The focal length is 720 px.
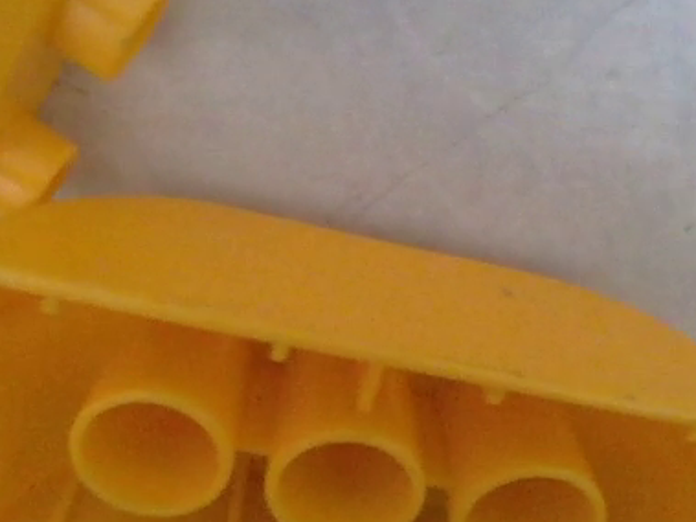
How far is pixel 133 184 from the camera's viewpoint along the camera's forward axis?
68 mm

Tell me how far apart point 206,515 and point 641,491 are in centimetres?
4.1

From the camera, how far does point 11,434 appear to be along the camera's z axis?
0.197ft

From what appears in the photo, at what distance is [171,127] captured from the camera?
0.219ft

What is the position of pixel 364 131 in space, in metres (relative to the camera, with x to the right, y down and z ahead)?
(0.002, -0.012, 0.067)

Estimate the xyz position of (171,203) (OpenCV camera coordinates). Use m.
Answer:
(-0.016, -0.005, 0.064)

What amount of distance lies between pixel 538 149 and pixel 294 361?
0.098 ft

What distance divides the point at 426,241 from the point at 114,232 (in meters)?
0.030

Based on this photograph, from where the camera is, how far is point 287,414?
2.34 inches

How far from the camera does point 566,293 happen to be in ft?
0.221

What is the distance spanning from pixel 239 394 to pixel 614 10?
4.6cm

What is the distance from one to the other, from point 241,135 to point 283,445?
0.029 meters

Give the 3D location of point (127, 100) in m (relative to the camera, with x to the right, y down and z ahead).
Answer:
(-0.020, -0.015, 0.065)

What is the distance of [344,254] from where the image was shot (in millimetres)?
63

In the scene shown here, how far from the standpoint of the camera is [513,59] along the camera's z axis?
0.065m

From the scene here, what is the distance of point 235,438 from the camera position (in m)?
0.059

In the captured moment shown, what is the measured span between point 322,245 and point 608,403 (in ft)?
0.087

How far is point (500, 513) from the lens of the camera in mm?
65
